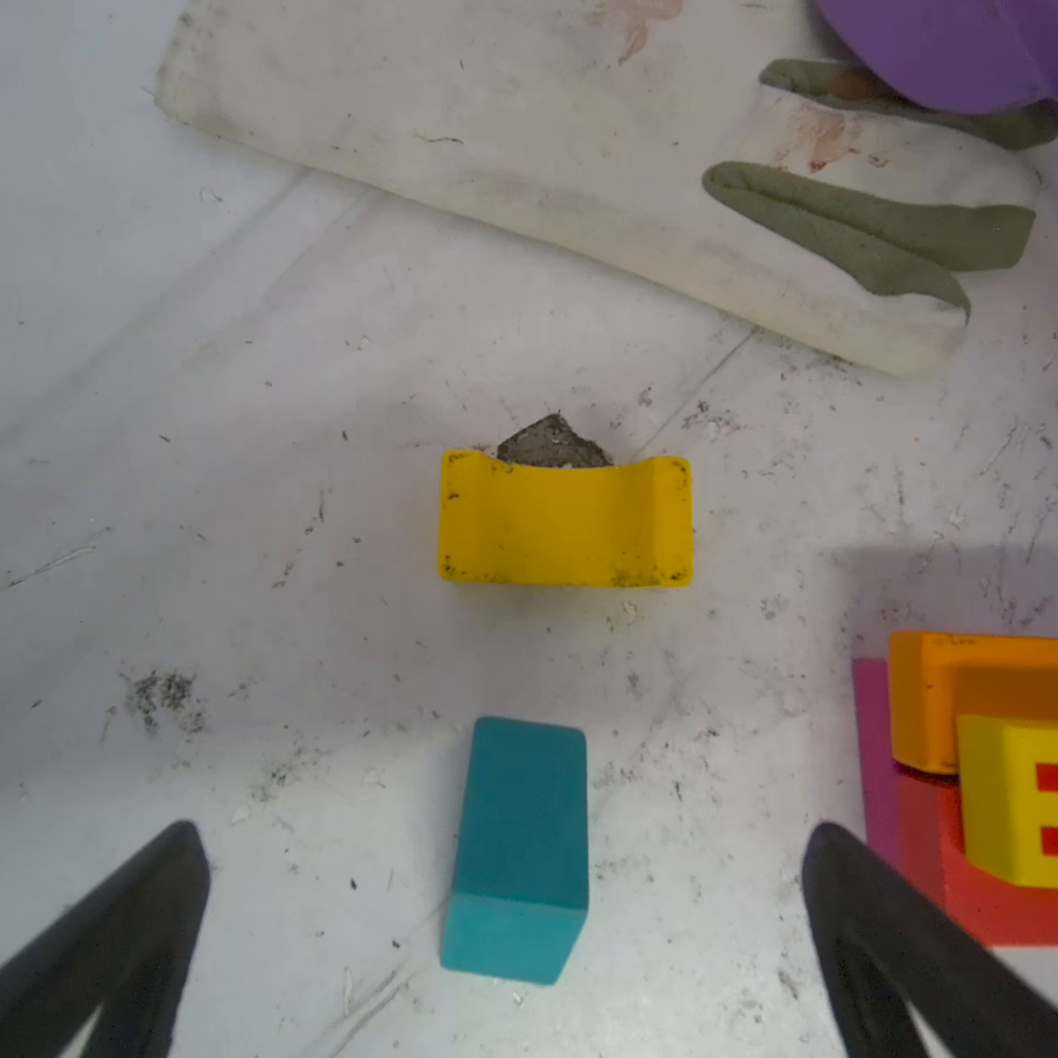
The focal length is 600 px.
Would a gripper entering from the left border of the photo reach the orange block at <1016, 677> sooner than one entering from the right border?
no
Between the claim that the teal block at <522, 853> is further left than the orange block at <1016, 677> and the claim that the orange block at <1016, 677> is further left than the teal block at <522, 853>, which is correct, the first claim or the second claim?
the first claim
